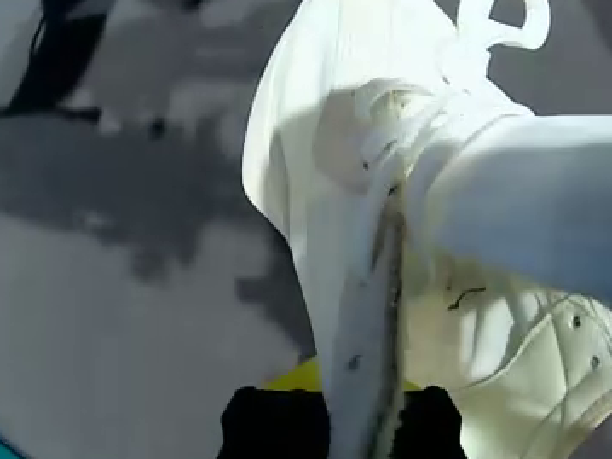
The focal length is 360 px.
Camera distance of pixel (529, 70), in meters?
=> ~0.212 m
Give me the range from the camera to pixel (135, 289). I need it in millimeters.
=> ~240 mm
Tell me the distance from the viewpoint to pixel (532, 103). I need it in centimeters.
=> ~21.1 cm
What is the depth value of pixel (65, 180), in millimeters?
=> ~256 mm
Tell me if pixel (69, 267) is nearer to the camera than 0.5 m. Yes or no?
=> Yes
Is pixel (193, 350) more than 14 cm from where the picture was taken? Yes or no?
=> Yes
